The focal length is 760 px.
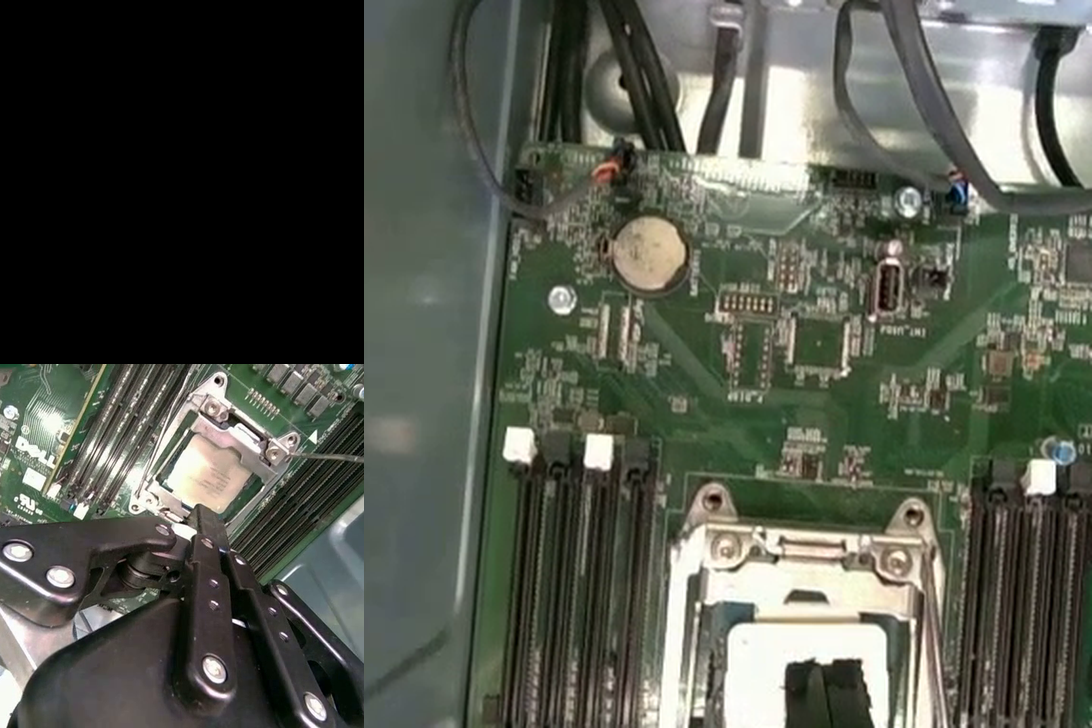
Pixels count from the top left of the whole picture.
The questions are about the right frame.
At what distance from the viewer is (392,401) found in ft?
0.532

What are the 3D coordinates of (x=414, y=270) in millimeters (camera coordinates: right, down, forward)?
(-68, -20, 169)

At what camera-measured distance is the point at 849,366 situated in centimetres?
21.0

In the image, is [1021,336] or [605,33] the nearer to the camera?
[1021,336]

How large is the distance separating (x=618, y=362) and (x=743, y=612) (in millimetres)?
76

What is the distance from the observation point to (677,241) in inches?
8.19

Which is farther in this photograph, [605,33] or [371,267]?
[605,33]

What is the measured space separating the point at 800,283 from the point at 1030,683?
127mm

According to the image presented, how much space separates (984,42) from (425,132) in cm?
16.2

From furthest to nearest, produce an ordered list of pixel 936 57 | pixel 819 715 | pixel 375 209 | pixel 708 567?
pixel 936 57, pixel 708 567, pixel 375 209, pixel 819 715

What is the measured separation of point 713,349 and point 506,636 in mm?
96

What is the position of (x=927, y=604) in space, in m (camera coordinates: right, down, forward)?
(0.054, 0.066, 0.202)

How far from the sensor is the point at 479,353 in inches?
8.17

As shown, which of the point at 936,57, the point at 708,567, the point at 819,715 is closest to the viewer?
the point at 819,715

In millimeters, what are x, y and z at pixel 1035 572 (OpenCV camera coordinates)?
(85, 57, 201)

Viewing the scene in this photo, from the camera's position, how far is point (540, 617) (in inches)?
8.22

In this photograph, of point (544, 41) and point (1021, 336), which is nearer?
point (1021, 336)

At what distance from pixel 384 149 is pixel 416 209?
0.056 ft

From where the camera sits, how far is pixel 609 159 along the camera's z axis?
0.195 metres

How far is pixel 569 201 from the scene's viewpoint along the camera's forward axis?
7.91 inches

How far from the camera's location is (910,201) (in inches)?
8.31

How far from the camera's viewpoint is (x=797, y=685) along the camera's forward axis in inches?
5.53

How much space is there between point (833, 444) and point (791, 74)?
11.3 cm
